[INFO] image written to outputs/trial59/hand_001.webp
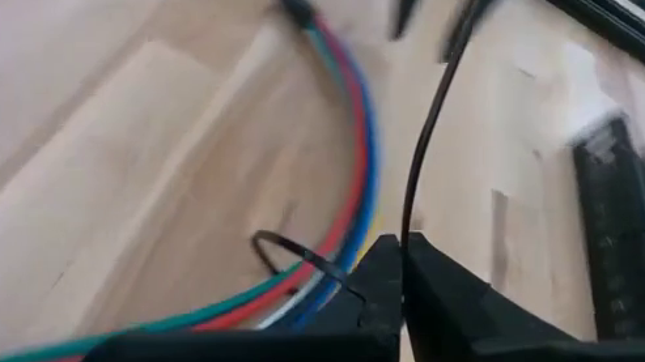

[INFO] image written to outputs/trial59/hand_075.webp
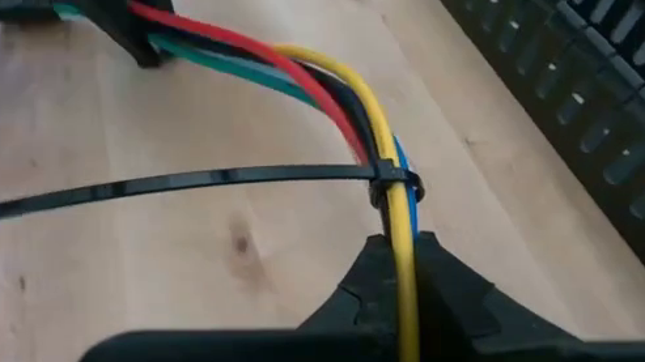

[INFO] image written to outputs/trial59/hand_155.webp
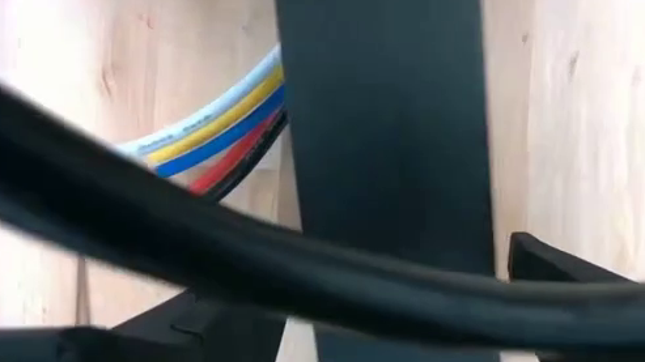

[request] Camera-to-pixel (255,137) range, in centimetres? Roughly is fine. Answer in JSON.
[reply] {"estimate_cm": 15}
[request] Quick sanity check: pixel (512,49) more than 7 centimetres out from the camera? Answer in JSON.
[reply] {"estimate": true}
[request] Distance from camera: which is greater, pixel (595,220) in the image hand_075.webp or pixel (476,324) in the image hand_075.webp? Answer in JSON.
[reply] {"estimate": "pixel (595,220) in the image hand_075.webp"}
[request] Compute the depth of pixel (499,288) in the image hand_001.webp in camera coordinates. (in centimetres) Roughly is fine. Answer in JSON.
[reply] {"estimate_cm": 23}
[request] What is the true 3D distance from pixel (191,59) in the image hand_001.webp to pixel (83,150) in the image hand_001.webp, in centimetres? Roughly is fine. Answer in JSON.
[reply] {"estimate_cm": 8}
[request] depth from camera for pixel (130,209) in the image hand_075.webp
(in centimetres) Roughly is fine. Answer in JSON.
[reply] {"estimate_cm": 17}
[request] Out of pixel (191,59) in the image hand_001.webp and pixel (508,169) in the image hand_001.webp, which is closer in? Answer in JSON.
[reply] {"estimate": "pixel (191,59) in the image hand_001.webp"}
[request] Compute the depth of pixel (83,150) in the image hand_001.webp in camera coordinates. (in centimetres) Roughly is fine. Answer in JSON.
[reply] {"estimate_cm": 18}
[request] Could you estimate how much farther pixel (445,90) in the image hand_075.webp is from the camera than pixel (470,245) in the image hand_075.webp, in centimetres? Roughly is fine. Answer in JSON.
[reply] {"estimate_cm": 4}
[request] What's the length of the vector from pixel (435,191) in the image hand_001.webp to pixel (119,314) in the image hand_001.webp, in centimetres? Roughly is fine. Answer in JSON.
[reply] {"estimate_cm": 17}
